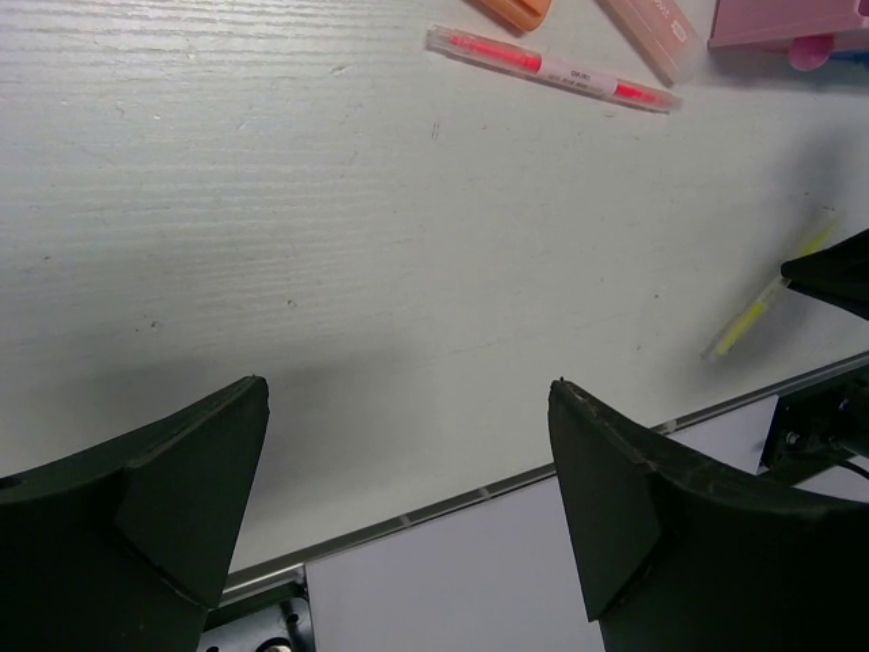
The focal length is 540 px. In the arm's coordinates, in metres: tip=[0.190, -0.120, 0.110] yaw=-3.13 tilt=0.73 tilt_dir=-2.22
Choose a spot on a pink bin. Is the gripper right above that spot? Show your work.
Pink bin: pixel (812, 30)
Going straight down, the gripper lands at: (303, 303)
Error right in the image ≈ 0.233 m
Error up in the image ≈ 0.116 m
Image right, in the arm's axes = (cos(yaw), sin(yaw)) = (cos(-3.13), sin(-3.13)) = (-1.000, -0.012)
Image up, in the arm's axes = (-sin(yaw), cos(yaw)) = (0.012, -1.000)
Move = error right · image right + error up · image up = 0.233 · (-1.000, -0.012) + 0.116 · (0.012, -1.000) = (-0.232, -0.119) m
New position = tip + move = (0.190, -0.120) + (-0.232, -0.119) = (-0.042, -0.239) m
Length of the move = √((-0.232)² + (-0.119)²) = 0.261 m
Lined up (within 0.02 m)? 0.261 ≥ 0.02, so no
